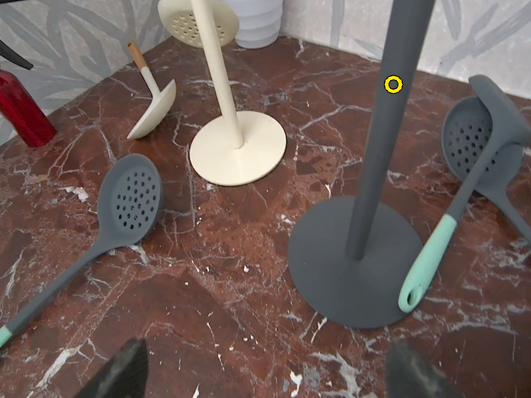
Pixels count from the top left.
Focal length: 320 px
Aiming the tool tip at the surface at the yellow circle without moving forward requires 7cm right and 5cm up.
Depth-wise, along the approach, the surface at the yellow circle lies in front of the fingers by 12cm.
